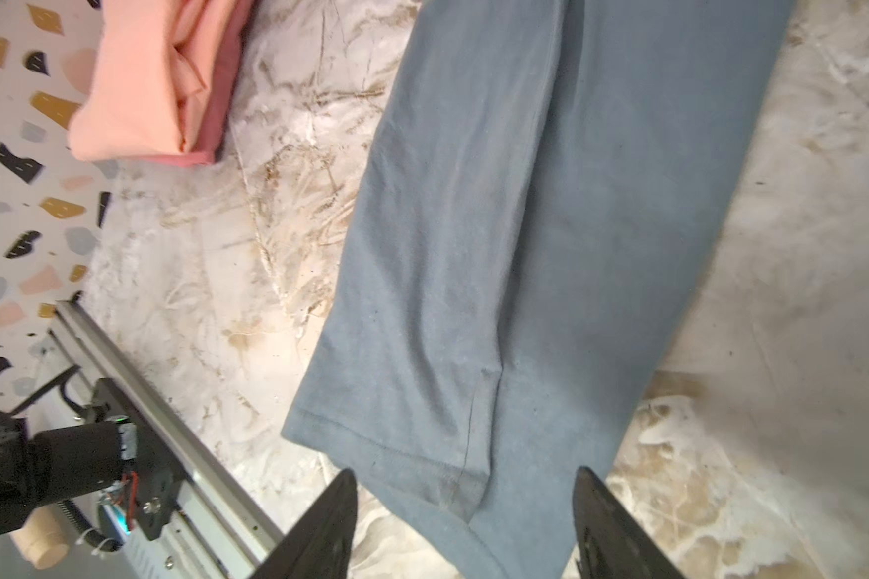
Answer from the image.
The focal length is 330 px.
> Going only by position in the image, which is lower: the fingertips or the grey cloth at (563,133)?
The fingertips.
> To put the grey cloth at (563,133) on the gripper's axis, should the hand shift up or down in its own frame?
Up.
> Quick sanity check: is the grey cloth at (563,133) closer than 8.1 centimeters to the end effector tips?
No.
